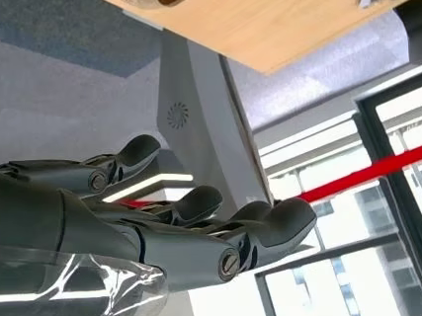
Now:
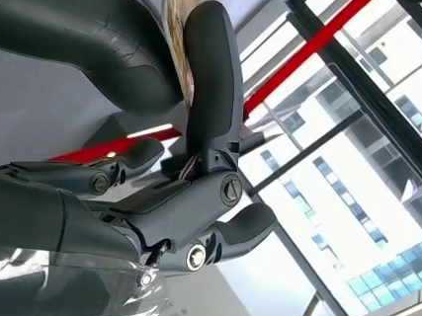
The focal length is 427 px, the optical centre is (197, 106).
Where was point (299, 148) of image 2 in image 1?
[321, 245]
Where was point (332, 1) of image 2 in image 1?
[402, 112]
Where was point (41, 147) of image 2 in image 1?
[76, 152]
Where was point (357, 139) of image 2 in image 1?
[382, 252]
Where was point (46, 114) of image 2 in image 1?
[93, 125]
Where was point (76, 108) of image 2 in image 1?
[121, 128]
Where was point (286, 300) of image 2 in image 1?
out of view
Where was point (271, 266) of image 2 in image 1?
out of view
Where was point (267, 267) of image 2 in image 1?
out of view
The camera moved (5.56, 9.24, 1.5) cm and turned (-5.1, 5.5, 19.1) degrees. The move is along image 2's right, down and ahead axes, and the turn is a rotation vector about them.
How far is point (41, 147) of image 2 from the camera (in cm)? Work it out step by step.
Match in image 1: (76, 152)
Lens distortion: small
With the camera's turn undone = (76, 152) rotated by (5.1, -5.5, -19.1) degrees = (49, 160)
Shift in y = 160 − 147 = 13 px
Pixels from centre = 160 − 106 = 54 px
Depth = (focal length × move down − pixels from centre × move ahead) / shift = (427 × 9.24 − 54 × 1.5) / 13 = (3945.48 − 81) / 13 = 3864.48 / 13 = 297.3 cm
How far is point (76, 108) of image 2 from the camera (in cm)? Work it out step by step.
Match in image 1: (121, 128)
Lens distortion: small
With the camera's turn undone = (121, 128) rotated by (5.1, -5.5, -19.1) degrees = (84, 122)
Shift in y = 122 − 108 = 14 px
Pixels from centre = 122 − 106 = 16 px
Depth = (focal length × move down − pixels from centre × move ahead) / shift = (427 × 9.24 − 16 × 1.5) / 14 = (3945.48 − 24) / 14 = 3921.48 / 14 = 280.1 cm
